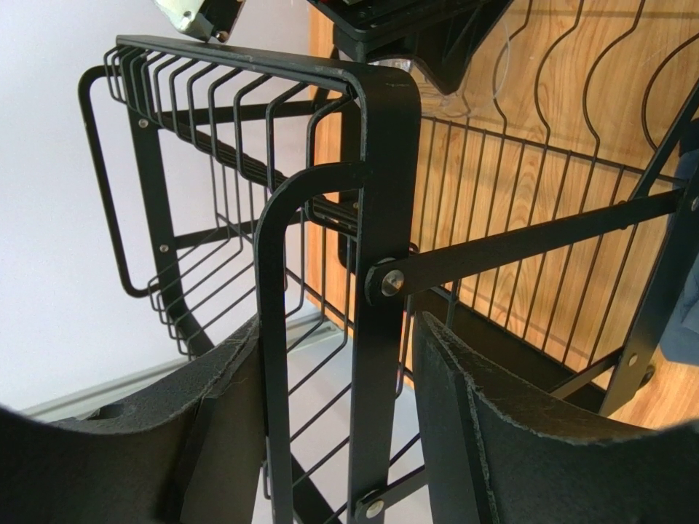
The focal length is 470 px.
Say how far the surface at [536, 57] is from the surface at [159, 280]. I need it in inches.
The straight-line distance between the surface at [536, 57] and the surface at [159, 280] is 12.8 inches.

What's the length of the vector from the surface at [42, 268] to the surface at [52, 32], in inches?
distance from the surface at [42, 268] to the surface at [52, 32] is roughly 9.1 inches

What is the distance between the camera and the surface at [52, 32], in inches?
In this image, the depth of the surface at [52, 32] is roughly 16.4 inches.

